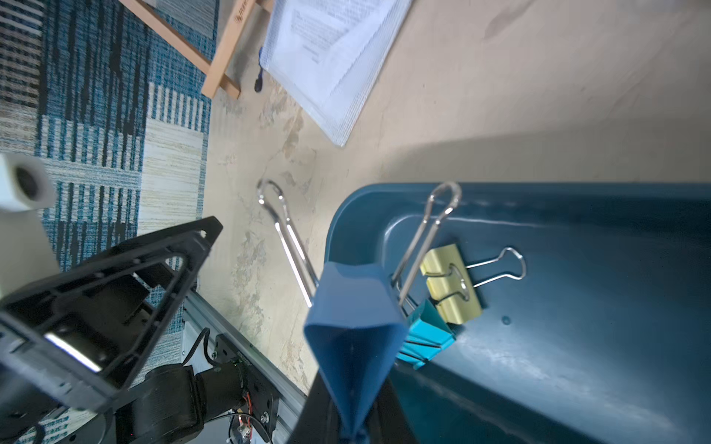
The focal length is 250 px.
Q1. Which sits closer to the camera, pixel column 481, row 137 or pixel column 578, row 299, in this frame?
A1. Pixel column 578, row 299.

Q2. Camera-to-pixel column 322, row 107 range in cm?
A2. 31.2 cm.

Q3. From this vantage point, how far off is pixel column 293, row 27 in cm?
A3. 35.5 cm.

